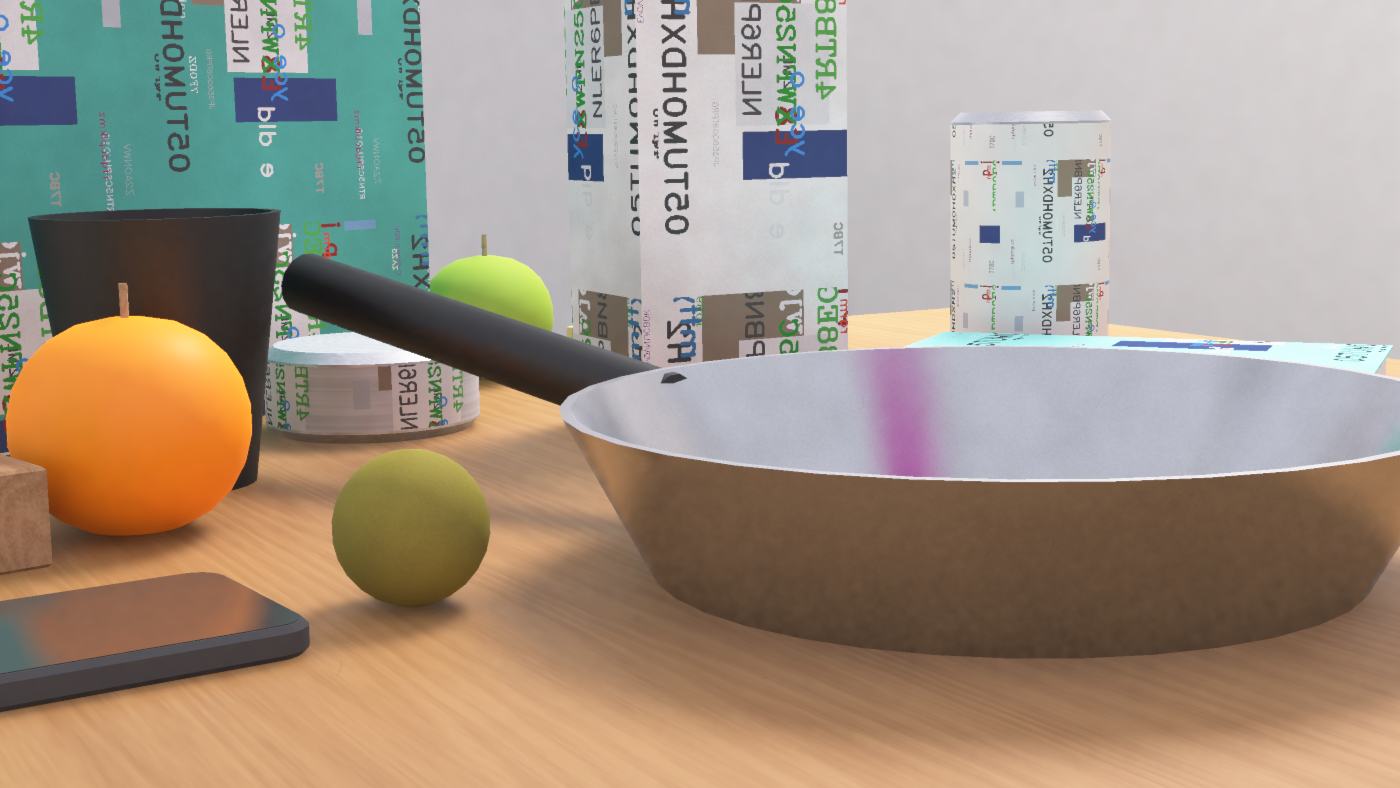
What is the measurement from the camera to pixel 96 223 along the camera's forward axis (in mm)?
604

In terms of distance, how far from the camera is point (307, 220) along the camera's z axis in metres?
0.81

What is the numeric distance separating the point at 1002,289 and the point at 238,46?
328 mm

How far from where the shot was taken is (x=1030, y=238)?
77.1cm

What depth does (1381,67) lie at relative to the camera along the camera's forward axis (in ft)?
10.36

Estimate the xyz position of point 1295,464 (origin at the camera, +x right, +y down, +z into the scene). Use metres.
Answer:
(0.175, 0.021, 0.560)

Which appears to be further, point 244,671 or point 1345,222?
point 1345,222

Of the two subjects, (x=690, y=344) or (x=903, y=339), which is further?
(x=903, y=339)

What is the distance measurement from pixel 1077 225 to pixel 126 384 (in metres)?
0.40

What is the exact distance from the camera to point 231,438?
563mm

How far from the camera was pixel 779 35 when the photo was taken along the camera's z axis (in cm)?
72.5

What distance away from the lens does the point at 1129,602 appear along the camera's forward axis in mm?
419

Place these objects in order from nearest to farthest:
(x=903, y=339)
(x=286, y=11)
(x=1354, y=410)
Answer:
(x=1354, y=410) < (x=286, y=11) < (x=903, y=339)

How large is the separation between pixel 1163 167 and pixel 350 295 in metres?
2.98

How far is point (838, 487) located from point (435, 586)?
11.6 centimetres

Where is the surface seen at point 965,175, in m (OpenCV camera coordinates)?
(0.109, -0.090, 0.785)

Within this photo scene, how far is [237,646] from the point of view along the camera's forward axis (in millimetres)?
428
